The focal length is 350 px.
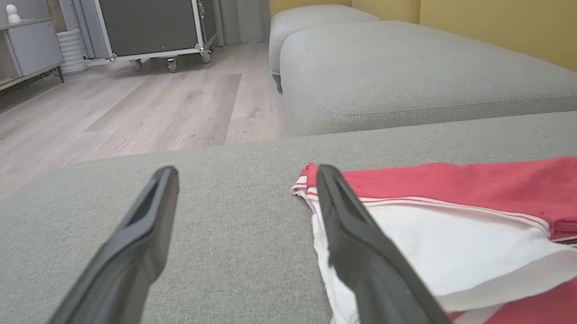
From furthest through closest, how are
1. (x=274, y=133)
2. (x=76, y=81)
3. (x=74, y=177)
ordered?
(x=76, y=81)
(x=274, y=133)
(x=74, y=177)

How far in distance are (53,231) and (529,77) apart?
815 millimetres

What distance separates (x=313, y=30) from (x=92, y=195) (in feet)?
4.10

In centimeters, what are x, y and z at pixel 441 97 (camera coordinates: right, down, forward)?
(27.2, -11.8, 66.2)

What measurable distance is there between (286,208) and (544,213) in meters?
0.19

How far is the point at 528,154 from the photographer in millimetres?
366

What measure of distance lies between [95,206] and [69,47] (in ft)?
10.01

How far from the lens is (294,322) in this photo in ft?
0.69

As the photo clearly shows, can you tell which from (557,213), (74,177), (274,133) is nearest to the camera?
(557,213)

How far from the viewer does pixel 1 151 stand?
1.43 meters

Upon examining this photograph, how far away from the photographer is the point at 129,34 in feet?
7.83

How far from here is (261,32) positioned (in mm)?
3476

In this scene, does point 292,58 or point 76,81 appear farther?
point 76,81

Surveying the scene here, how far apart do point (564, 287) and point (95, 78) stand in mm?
2985

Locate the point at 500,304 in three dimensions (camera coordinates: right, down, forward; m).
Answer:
(0.114, 0.078, 0.206)

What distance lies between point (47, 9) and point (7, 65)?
44.20 inches

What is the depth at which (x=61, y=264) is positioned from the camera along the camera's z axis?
0.26 metres

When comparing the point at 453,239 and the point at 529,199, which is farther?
the point at 529,199

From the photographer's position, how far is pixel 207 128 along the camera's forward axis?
1.52 m

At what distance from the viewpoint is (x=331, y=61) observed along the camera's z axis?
0.92 metres

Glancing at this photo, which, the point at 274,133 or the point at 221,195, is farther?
the point at 274,133

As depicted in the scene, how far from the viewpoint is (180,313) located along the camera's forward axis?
217 millimetres

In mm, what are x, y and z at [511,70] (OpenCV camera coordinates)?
(443, -184, 743)
